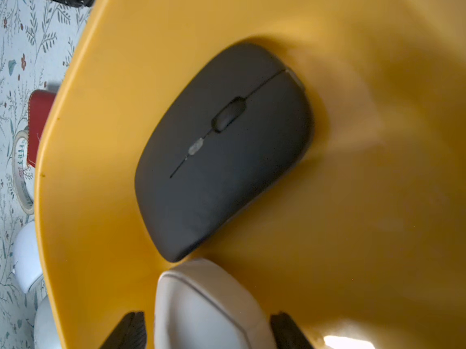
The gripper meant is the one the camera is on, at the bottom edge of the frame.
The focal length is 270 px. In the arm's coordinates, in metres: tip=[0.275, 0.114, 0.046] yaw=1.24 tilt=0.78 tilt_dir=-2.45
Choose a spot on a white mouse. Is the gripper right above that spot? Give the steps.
White mouse: at (211, 338)
Spot straight below the gripper: (210, 326)
Error right in the picture ≈ 0.006 m
Error up in the picture ≈ 0.003 m
Picture right, in the arm's axes = (cos(yaw), sin(yaw)) = (cos(1.24), sin(1.24)) = (0.325, 0.946)
Picture up, in the arm's axes = (-sin(yaw), cos(yaw)) = (-0.946, 0.325)
Move = error right × picture right + error up × picture up = 0.006 × (0.325, 0.946) + 0.003 × (-0.946, 0.325) = (-0.001, 0.007) m
Goal = tip + move = (0.275, 0.114) + (-0.001, 0.007) = (0.274, 0.121) m
Distance to move = √((-0.001)² + 0.007²) = 0.007 m
Lined up (within 0.02 m)? 0.007 < 0.02, so yes
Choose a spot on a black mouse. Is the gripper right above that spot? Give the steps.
Black mouse: at (223, 152)
Spot straight below the gripper: (210, 326)
Error right in the picture ≈ -0.008 m (measured in the arm's xy plane; from this camera angle, the point appears right of the landing spot)
Error up in the picture ≈ 0.057 m
Picture right, in the arm's axes = (cos(yaw), sin(yaw)) = (cos(1.24), sin(1.24)) = (0.325, 0.946)
Picture up, in the arm's axes = (-sin(yaw), cos(yaw)) = (-0.946, 0.325)
Move = error right × picture right + error up × picture up = -0.008 × (0.325, 0.946) + 0.057 × (-0.946, 0.325) = (-0.057, 0.011) m
Goal = tip + move = (0.275, 0.114) + (-0.057, 0.011) = (0.218, 0.125) m
Distance to move = √((-0.057)² + 0.011²) = 0.058 m
Lined up (within 0.02 m)? 0.058 ≥ 0.02, so no
